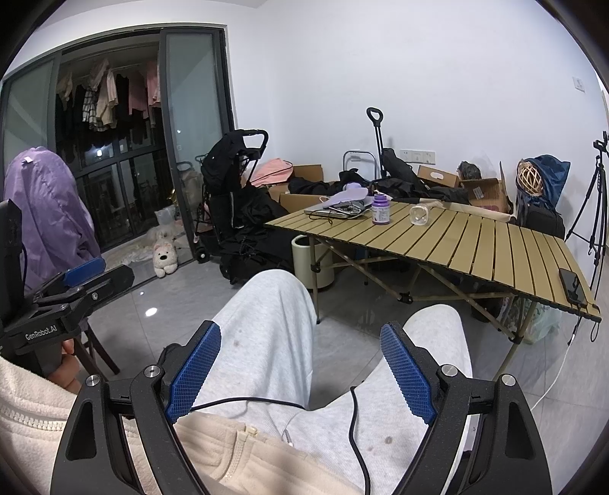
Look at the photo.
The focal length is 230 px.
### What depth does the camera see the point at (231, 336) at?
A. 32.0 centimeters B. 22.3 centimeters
A.

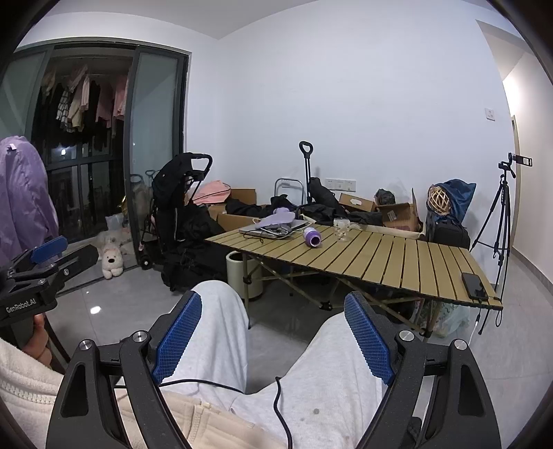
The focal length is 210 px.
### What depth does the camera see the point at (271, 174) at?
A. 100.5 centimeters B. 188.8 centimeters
B.

